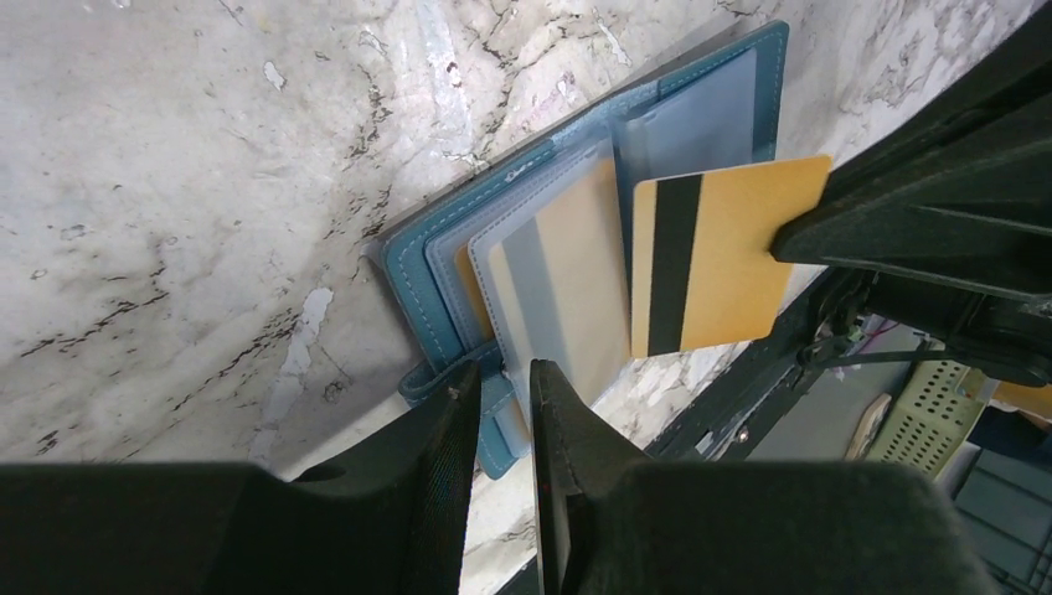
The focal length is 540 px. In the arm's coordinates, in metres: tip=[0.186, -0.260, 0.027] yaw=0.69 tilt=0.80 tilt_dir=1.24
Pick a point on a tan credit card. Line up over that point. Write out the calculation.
Tan credit card: at (710, 279)
Where the gripper would land: (502, 369)
Gap right in the image ≈ 0.075 m
Gap up in the image ≈ 0.009 m
Image right, in the arm's axes = (cos(yaw), sin(yaw)) = (cos(0.69), sin(0.69)) = (0.771, 0.637)
Image up, in the arm's axes = (-sin(yaw), cos(yaw)) = (-0.637, 0.771)
Move = gap right * image right + gap up * image up = 0.075 * (0.771, 0.637) + 0.009 * (-0.637, 0.771) = (0.052, 0.055) m
New position = tip + move = (0.186, -0.260) + (0.052, 0.055) = (0.238, -0.205) m
Length of the move = sqrt(0.052^2 + 0.055^2) = 0.076 m
Lined up to begin with (within 0.02 m)? 0.076 >= 0.02, so no
